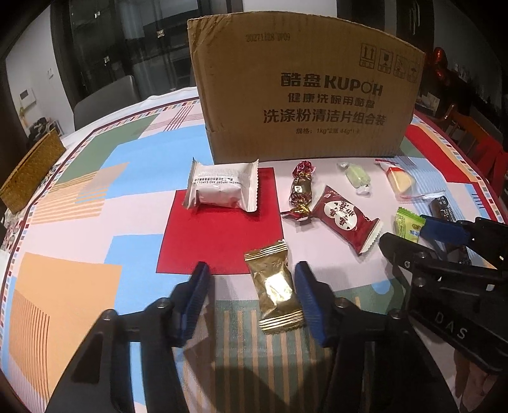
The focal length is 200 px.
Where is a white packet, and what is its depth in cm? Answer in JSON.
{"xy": [222, 189], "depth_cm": 14.6}
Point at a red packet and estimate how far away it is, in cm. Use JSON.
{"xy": [346, 219], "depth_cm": 12.5}
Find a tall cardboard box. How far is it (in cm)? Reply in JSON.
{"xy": [302, 89], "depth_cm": 13.2}
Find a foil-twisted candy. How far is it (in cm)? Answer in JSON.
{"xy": [300, 191], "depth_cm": 14.4}
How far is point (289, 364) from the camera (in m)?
0.086
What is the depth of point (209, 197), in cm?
15.1
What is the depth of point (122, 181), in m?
0.204
